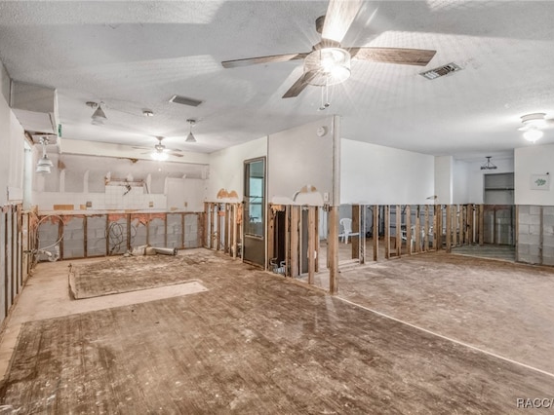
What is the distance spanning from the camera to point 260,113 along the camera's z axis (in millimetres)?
4484

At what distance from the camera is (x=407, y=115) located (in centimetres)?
457

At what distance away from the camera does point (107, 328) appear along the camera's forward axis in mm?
3170

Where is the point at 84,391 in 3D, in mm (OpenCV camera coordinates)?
(-1423, 1358, 2140)

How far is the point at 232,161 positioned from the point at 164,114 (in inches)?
113

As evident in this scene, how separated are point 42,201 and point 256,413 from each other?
278 inches

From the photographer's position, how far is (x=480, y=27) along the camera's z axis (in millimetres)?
2213

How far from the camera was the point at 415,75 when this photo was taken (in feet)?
10.1

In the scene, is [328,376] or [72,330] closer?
[328,376]

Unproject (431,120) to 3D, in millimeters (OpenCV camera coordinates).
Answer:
(2567, -1449, 4813)

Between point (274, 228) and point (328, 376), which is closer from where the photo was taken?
point (328, 376)

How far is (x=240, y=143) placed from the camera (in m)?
7.04

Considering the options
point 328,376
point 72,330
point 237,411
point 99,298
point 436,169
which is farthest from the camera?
point 436,169

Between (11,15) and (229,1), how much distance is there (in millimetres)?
1645

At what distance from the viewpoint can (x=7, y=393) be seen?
2119 millimetres

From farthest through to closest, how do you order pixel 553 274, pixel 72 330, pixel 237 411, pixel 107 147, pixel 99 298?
pixel 107 147
pixel 553 274
pixel 99 298
pixel 72 330
pixel 237 411

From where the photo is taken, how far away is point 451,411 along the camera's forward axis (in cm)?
195

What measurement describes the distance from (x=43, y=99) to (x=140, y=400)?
3547 millimetres

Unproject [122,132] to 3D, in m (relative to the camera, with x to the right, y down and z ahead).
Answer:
(-3.21, -1.55, 6.01)

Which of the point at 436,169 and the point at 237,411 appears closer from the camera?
the point at 237,411

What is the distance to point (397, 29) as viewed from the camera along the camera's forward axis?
7.32ft

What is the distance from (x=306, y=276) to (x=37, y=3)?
495cm

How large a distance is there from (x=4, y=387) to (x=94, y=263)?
4.54 metres
